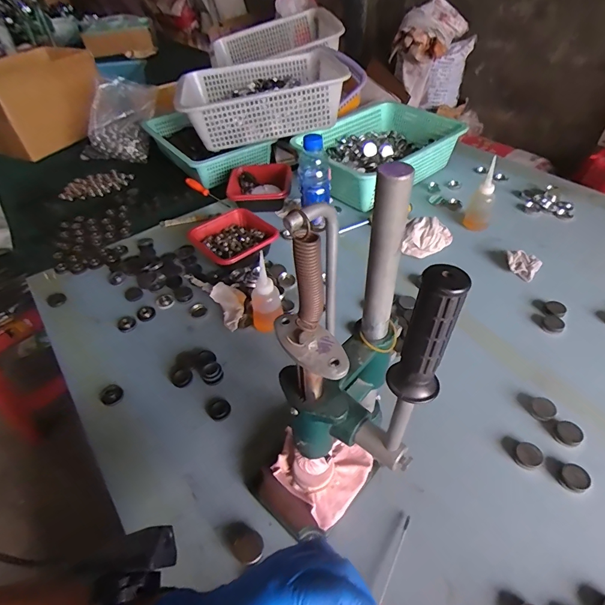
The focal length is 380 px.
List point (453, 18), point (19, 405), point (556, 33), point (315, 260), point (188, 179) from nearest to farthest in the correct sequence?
1. point (315, 260)
2. point (188, 179)
3. point (19, 405)
4. point (556, 33)
5. point (453, 18)

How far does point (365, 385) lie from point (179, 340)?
1.255 feet

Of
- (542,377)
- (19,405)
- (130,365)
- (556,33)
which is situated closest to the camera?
(542,377)

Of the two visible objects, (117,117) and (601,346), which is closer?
(601,346)

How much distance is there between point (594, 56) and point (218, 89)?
72.88 inches

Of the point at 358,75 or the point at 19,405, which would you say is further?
the point at 19,405

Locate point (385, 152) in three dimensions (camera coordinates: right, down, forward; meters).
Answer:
(0.216, -0.388, 0.989)

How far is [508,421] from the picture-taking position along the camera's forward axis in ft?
1.750

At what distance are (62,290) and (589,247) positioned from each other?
1130 mm

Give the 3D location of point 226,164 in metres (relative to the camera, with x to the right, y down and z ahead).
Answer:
(-0.200, -0.365, 1.011)

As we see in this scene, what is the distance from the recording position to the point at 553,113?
2021 mm

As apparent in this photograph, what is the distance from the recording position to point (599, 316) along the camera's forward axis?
0.667 m

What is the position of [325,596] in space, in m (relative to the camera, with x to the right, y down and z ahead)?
(0.015, 0.185, 0.237)

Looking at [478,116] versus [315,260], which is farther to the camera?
[478,116]

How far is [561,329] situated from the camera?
2.138 feet

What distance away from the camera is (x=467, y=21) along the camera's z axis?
6.900ft

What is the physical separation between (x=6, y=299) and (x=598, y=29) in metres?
2.602

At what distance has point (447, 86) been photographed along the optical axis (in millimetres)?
2157

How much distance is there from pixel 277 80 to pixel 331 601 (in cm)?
120.0

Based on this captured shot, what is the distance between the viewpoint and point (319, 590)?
239mm

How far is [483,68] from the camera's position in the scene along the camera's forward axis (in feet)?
6.998

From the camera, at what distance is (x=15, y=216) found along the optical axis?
3.540 ft

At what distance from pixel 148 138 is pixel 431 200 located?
866 mm
